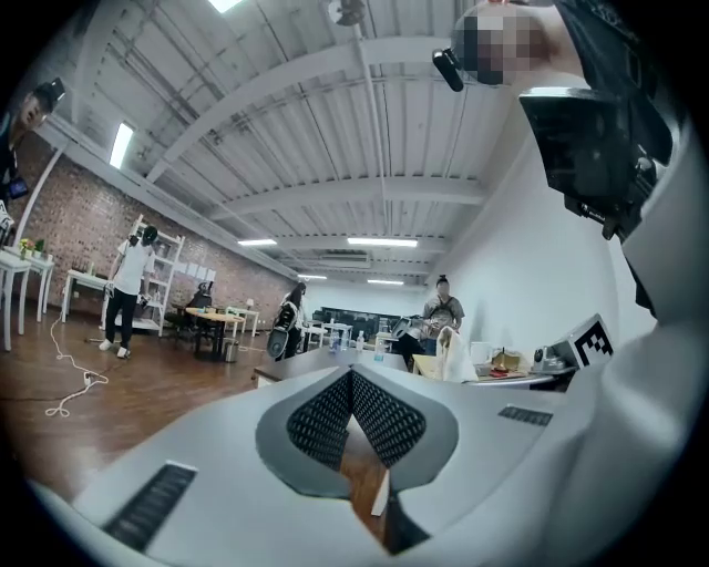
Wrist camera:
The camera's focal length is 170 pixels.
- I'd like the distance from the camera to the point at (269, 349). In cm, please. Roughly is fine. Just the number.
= 228
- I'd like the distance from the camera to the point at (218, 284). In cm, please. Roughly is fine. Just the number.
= 366
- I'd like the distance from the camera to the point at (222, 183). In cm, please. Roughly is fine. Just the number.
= 225
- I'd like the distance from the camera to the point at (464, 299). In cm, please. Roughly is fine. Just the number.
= 257
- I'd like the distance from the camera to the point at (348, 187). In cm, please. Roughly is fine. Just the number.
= 215
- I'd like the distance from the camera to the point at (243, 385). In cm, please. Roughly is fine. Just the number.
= 164
